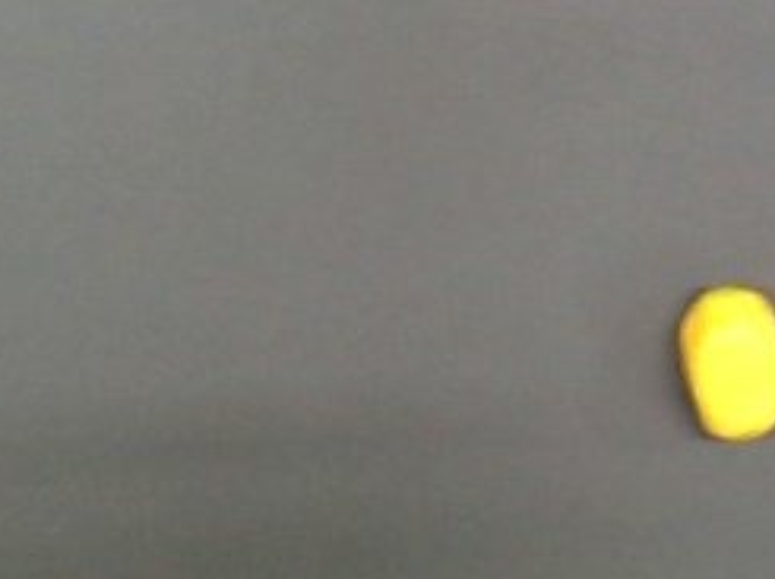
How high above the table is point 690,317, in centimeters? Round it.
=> Point 690,317 is 2 cm above the table.
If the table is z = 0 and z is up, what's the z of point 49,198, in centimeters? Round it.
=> Point 49,198 is 0 cm above the table.
